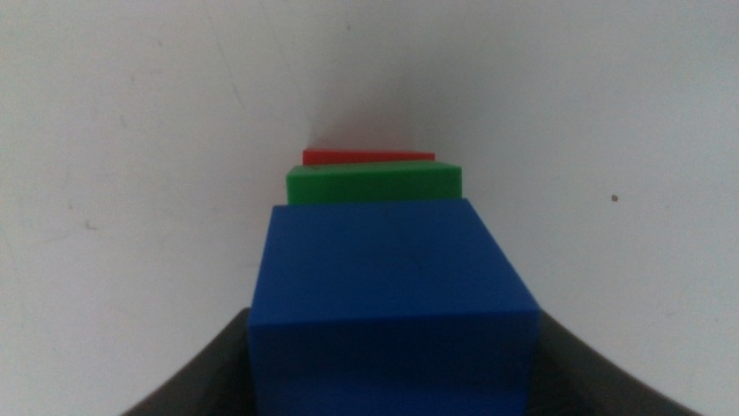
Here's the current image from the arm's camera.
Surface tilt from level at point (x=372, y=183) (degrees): 43°
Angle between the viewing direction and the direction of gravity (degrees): 10°
